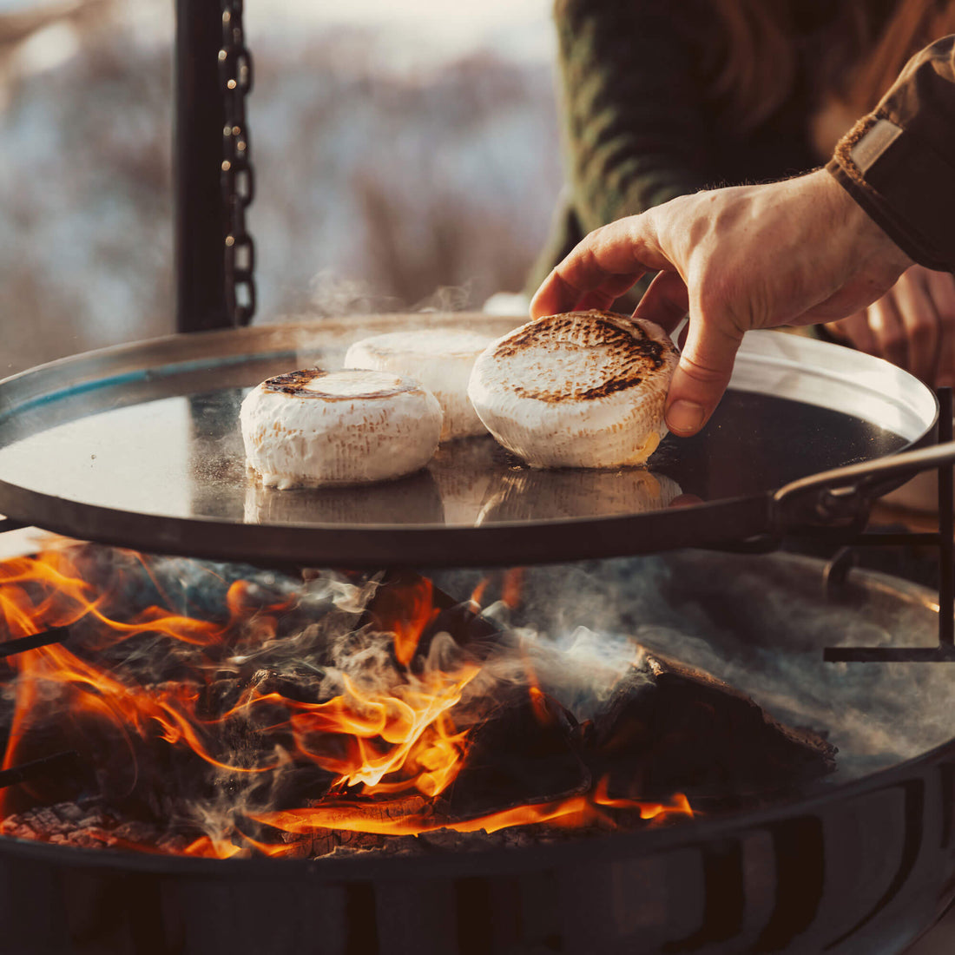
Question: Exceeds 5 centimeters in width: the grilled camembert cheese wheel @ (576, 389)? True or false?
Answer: True

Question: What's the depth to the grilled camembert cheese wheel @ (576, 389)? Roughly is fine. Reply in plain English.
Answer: That's 81 centimeters.

